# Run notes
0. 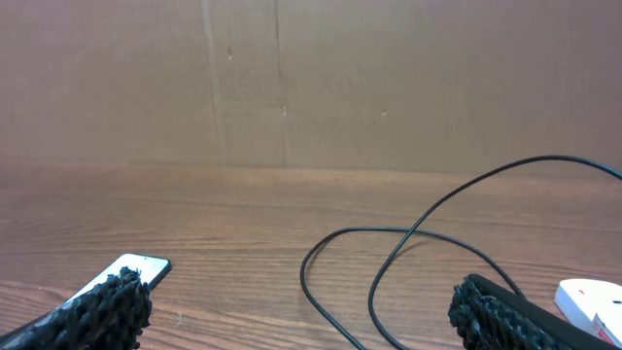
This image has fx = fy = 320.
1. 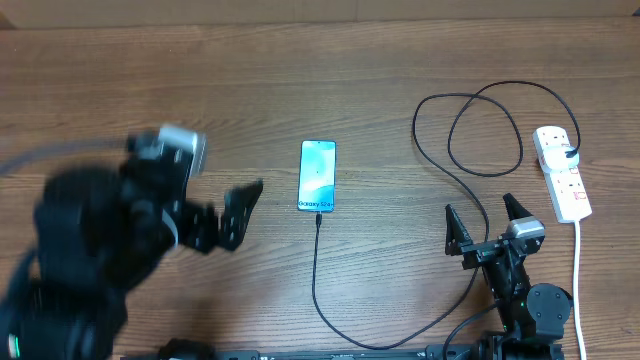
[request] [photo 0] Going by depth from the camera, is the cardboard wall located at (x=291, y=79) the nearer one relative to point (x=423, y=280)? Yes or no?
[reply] no
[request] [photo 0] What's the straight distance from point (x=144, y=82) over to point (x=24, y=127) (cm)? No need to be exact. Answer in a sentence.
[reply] My estimate is 38 centimeters.
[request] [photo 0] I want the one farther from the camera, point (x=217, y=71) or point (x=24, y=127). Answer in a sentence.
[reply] Point (x=24, y=127) is further.
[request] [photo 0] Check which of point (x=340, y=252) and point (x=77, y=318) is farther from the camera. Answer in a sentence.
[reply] That would be point (x=340, y=252).
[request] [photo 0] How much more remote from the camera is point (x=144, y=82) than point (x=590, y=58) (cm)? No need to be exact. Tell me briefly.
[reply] 17 centimeters.
